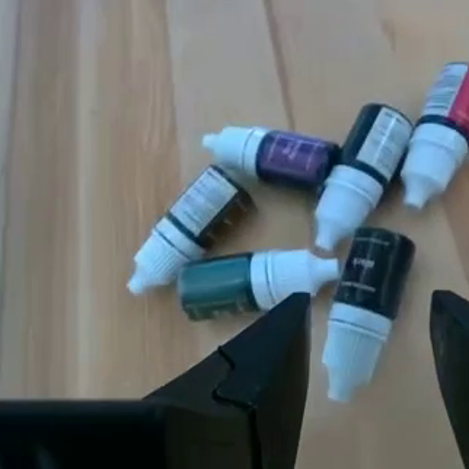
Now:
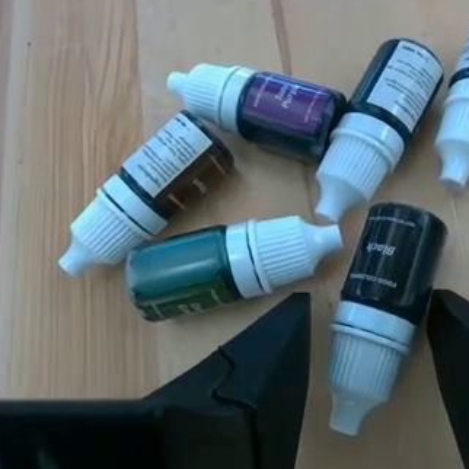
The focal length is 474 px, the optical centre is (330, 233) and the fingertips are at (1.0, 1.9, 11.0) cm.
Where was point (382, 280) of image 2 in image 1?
[364, 286]
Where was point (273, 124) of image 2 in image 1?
[283, 172]
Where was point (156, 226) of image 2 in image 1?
[197, 254]
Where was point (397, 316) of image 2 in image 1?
[377, 313]
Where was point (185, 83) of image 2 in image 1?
[215, 142]
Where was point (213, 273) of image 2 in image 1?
[239, 289]
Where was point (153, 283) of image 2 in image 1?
[195, 295]
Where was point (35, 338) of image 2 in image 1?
[109, 342]
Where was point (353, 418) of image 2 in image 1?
[345, 389]
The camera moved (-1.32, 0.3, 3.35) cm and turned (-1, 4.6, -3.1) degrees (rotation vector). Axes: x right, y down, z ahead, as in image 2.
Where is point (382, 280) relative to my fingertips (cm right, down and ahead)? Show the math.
Match in image 1: (364, 286)
Lens distortion: small
Corrected for the turn = (364, 286) rotated by (1, -4.6, 3.1) degrees = (323, 278)
Shift in x = 323 - 382 = -59 px
Pixels from centre = 323 - 330 = -7 px
Depth = (focal length * move right - pixels from centre * move ahead) / shift = (474 * (-1.32) - (-7) * 3.35) / (-59) = (-625.68 - (-23.45)) / (-59) = -602.23 / (-59) = 10.2 cm
Right of the camera = (x - centre x) * depth / focal length = (382 - 330) * 10.2 / 474 = 1.1 cm
Down from the camera = (y - centre y) * depth / focal length = (280 - 233) * 10.2 / 474 = 1.0 cm
From the fingertips = (right, down, depth) - fingertips = (1.1, 1.0, 10.2) - (1.0, 1.9, 11.0) = (0.1, -0.9, -0.8) cm
Between the fingers? maybe
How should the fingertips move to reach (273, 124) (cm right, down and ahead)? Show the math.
Match in image 1: (283, 172)
Lens distortion: small
Corrected for the turn = (283, 172) rotated by (1, -4.6, 3.1) degrees = (248, 159)
Shift in y = 159 - 124 = 35 px
Pixels from centre = 159 - 233 = -74 px
Depth = (focal length * move down - pixels from centre * move ahead) / shift = (474 * 0.3 - (-74) * 3.35) / 35 = (142.2 - (-247.9)) / 35 = 390.1 / 35 = 11.1 cm
Right of the camera = (x - centre x) * depth / focal length = (273 - 330) * 11.1 / 474 = -1.3 cm
Down from the camera = (y - centre y) * depth / focal length = (124 - 233) * 11.1 / 474 = -2.6 cm
From the fingertips = (right, down, depth) - fingertips = (-1.3, -2.6, 11.1) - (1.0, 1.9, 11.0) = (-2.3, -4.5, 0.1) cm
Between the fingers? no
